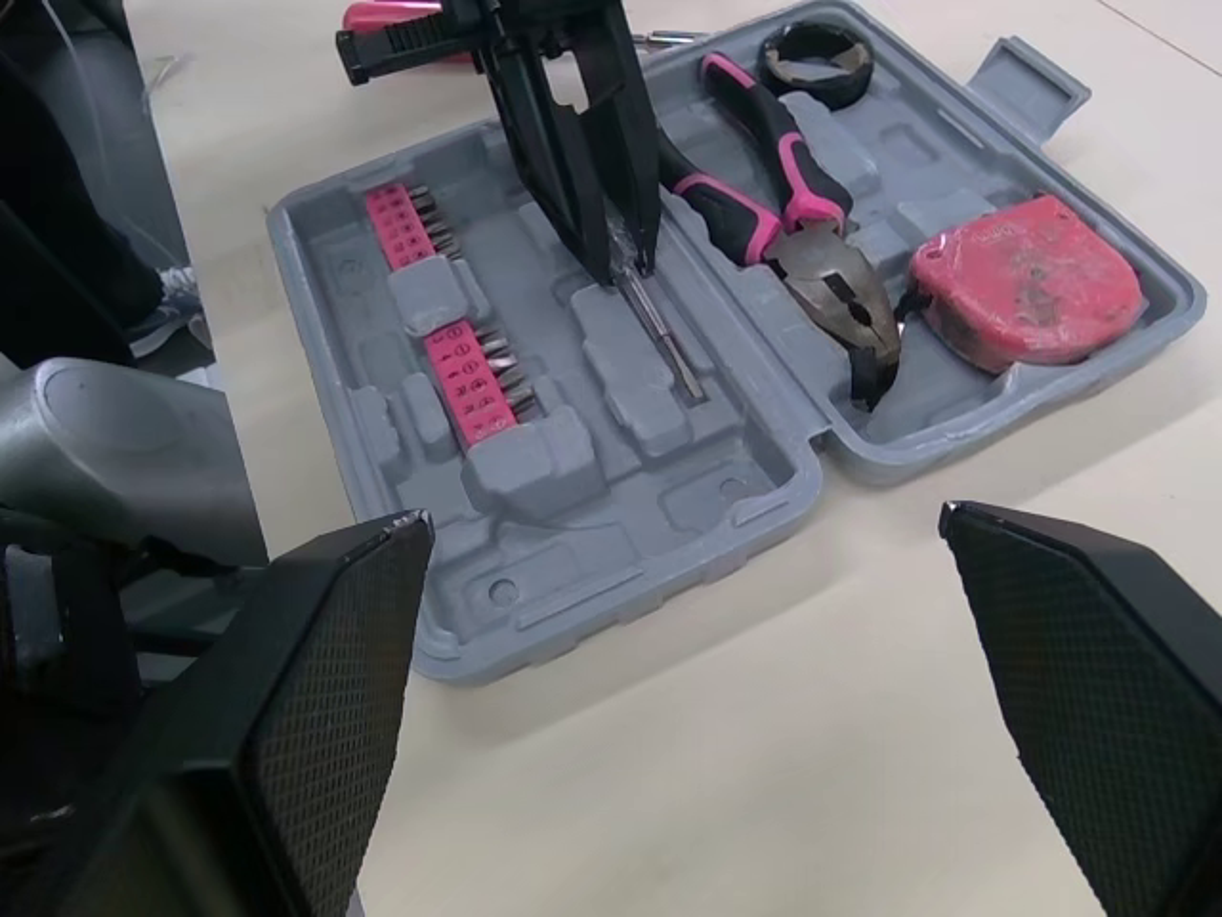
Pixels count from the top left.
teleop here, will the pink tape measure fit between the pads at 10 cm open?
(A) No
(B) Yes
B
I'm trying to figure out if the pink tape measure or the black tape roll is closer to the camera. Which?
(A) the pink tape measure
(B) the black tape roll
A
